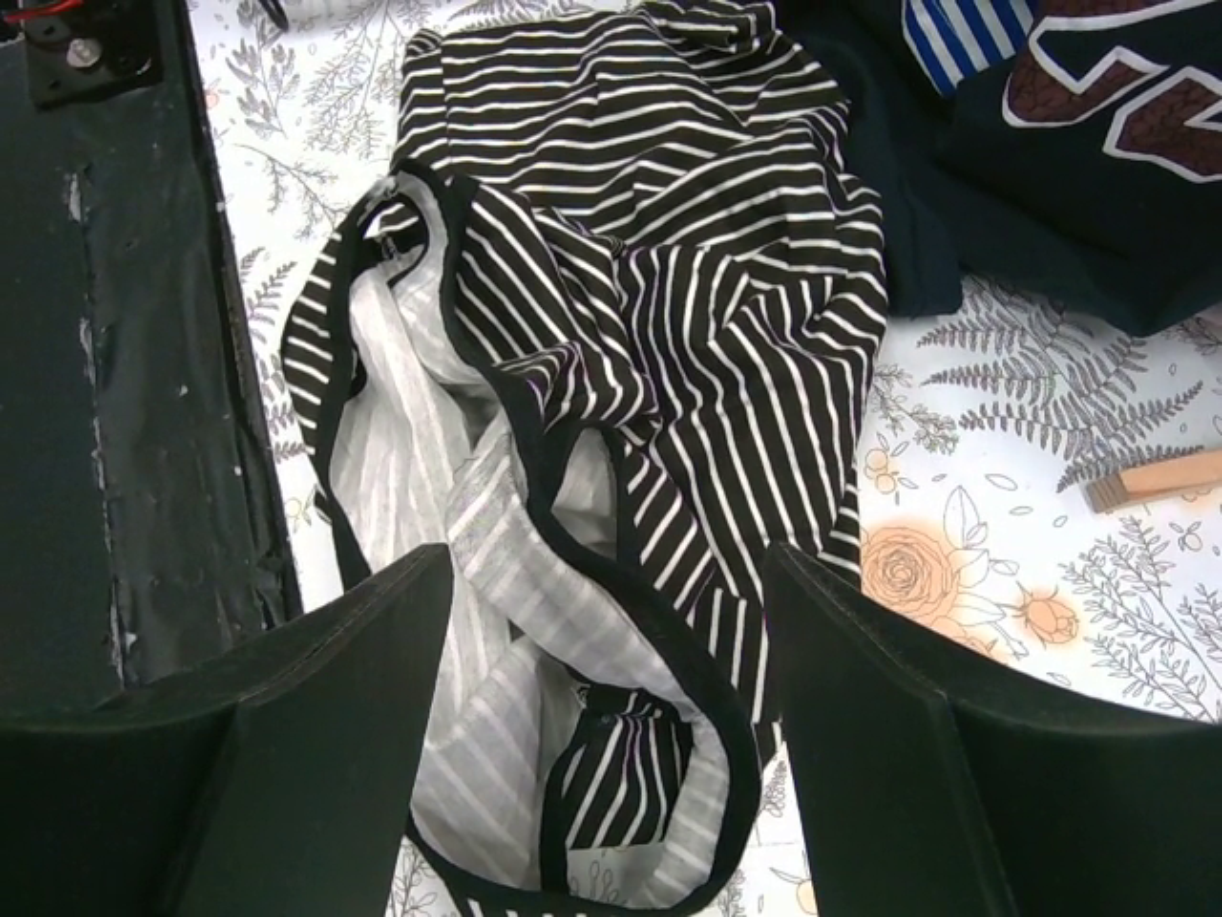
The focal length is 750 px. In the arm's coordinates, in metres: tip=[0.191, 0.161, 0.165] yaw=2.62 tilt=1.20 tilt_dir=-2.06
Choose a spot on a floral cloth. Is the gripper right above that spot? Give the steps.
Floral cloth: at (1007, 402)
Going straight down, the gripper lands at: (622, 602)
Gap right in the image ≈ 0.153 m
Gap up in the image ≈ 0.096 m
Image right, in the arm's axes = (cos(yaw), sin(yaw)) = (cos(2.62), sin(2.62)) = (-0.867, 0.498)
Image up, in the arm's axes = (-sin(yaw), cos(yaw)) = (-0.498, -0.867)
Move = gap right × image right + gap up × image up = 0.153 × (-0.867, 0.498) + 0.096 × (-0.498, -0.867) = (-0.180, -0.007) m
Goal = tip + move = (0.191, 0.161) + (-0.180, -0.007) = (0.011, 0.154) m
Distance to move = √((-0.180)² + (-0.007)²) = 0.180 m
Lined up (within 0.02 m)? 0.180 ≥ 0.02, so no
